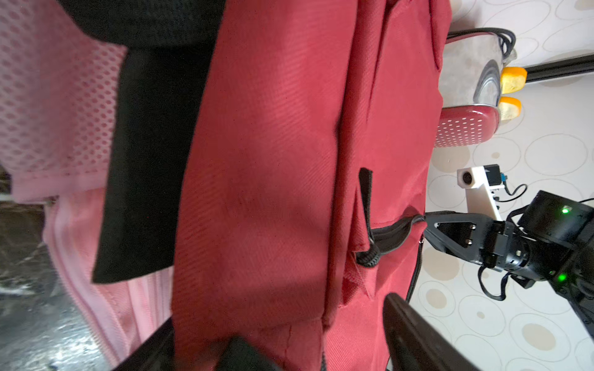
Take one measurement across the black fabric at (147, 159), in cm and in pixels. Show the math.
Actual size ≈ 7.6 cm
Edge pixels: (125, 279), (169, 48)
Size in the image = √((169 - 125)² + (279 - 48)²) = 235 px
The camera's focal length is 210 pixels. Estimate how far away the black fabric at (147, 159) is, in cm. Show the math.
Depth = focal length × actual size / size in the image = 210 × 7.6 / 235 = 6.8 cm
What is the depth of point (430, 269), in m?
0.710
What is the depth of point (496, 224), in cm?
29.8
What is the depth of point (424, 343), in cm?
6.5
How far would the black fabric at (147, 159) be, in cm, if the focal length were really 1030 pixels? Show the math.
Depth = focal length × actual size / size in the image = 1030 × 7.6 / 235 = 33.3 cm
